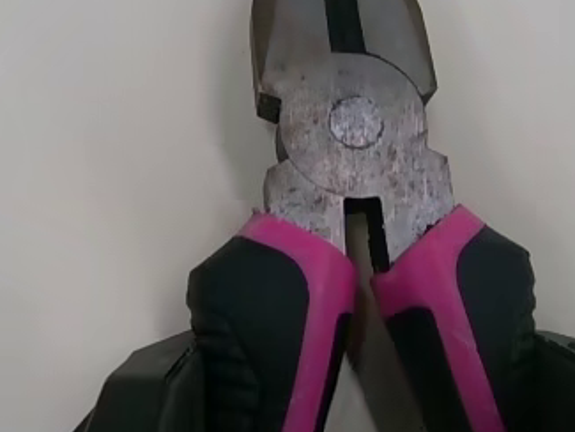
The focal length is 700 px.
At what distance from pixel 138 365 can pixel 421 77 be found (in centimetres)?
5.6

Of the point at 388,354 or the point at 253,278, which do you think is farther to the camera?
the point at 388,354

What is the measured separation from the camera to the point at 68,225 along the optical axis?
0.111 metres

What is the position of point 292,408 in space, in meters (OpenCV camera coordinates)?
(0.001, 0.023, 0.082)

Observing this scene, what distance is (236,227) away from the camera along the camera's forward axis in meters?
0.113

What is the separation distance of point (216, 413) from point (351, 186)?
0.115 ft

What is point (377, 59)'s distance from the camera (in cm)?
10.2

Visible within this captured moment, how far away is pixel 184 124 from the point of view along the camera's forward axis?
11.9 centimetres

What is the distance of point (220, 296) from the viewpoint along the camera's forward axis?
0.279 ft

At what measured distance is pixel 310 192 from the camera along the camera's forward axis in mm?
95

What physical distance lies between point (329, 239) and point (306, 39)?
0.030m

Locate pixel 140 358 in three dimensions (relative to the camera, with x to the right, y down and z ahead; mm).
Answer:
(-18, 18, 86)

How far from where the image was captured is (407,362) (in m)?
0.091

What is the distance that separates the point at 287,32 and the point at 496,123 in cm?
4.3

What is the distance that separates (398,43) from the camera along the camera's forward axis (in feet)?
0.339

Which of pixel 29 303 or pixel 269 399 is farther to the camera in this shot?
pixel 29 303

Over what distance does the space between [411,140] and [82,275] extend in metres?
0.054

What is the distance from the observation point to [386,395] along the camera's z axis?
0.104 meters

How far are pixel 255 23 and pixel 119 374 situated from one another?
5.4 cm

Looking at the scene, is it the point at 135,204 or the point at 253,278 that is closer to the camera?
the point at 253,278

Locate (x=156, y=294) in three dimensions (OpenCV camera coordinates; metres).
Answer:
(-0.020, 0.012, 0.108)
